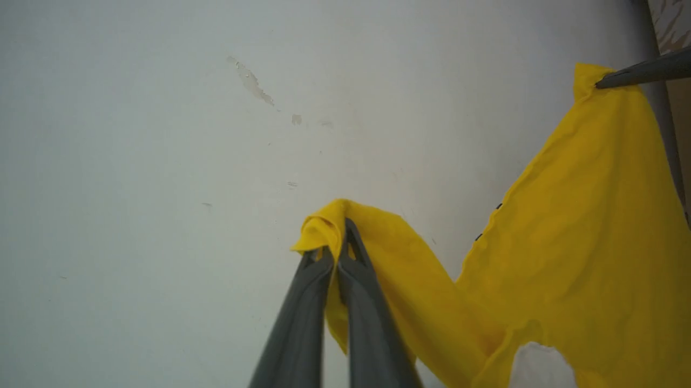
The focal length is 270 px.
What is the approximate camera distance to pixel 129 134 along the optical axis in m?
0.330

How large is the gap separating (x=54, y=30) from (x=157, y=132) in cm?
16.6

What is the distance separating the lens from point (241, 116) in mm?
376

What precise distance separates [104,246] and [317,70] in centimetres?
37.7

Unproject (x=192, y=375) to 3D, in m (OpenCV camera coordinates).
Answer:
(-0.219, 0.274, 0.377)

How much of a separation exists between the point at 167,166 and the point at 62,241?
6.10 inches

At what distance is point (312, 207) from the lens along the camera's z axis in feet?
1.361

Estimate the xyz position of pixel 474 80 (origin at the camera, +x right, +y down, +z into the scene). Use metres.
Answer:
(0.237, -0.196, 0.482)

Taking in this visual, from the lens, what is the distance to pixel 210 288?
37.8 cm

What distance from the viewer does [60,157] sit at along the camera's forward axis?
31.0 cm

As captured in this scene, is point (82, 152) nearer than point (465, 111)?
Yes

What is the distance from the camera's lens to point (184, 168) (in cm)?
35.8

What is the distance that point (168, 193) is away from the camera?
13.92 inches

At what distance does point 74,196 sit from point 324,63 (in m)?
0.374

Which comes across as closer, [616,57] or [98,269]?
[98,269]

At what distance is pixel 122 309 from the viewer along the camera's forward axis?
347mm
